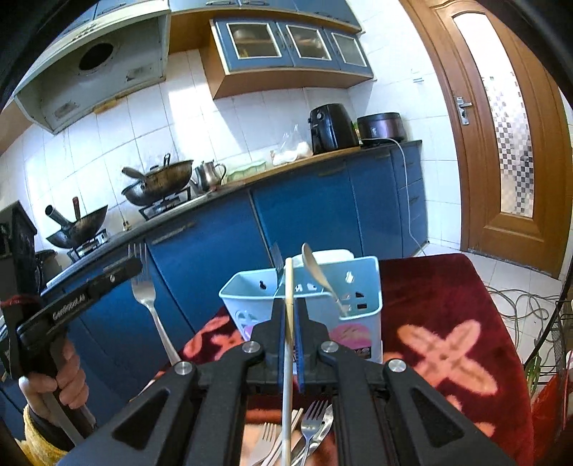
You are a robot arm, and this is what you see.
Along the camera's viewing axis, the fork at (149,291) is 0.192 m out.
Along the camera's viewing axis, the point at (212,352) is 0.357 m out.
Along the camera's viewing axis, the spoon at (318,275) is 0.256 m out.
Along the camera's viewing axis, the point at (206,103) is 0.988 m out.
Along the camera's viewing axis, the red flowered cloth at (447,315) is 0.270 m out.
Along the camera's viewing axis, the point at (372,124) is 1.163 m out.
